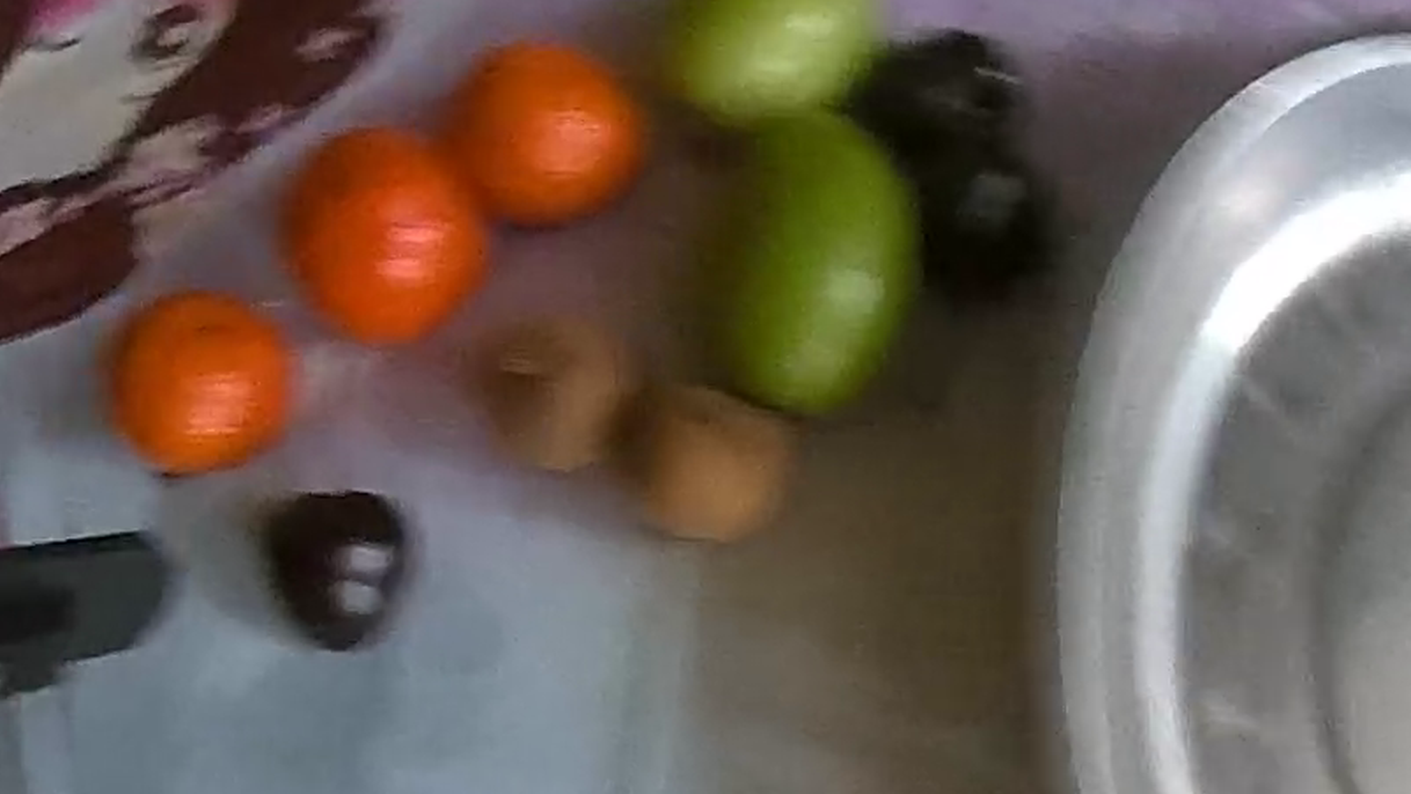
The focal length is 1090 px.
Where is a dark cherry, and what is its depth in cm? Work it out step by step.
Pixel: (336, 555)
Endpoints: (323, 493), (361, 645)
Apparent size = √((361 − 323)² + (645 − 493)²) = 157 px
Real size ≈ 2.7 cm
Depth = focal length × real size / apparent size = 1090 × 2.7 / 157 = 18.7 cm
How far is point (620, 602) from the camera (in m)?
0.184
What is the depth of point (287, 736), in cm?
19.1
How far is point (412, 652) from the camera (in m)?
0.190
